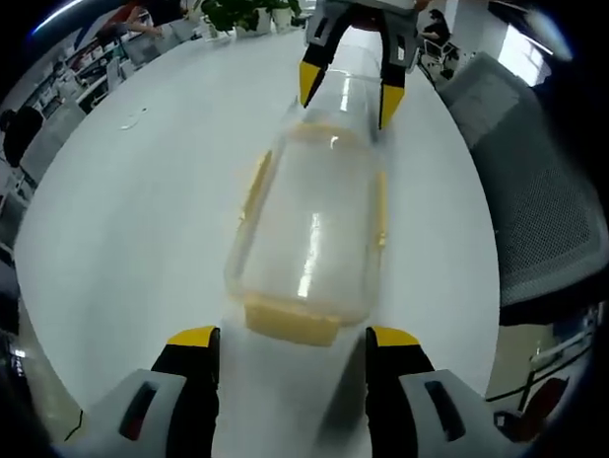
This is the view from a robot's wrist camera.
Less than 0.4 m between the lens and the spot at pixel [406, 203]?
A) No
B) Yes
B) Yes
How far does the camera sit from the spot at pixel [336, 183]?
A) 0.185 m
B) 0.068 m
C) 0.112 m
A) 0.185 m
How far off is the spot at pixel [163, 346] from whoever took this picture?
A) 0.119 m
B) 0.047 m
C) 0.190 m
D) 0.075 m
A) 0.119 m
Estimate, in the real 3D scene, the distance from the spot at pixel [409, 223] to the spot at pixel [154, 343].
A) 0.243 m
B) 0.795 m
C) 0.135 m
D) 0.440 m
A) 0.243 m
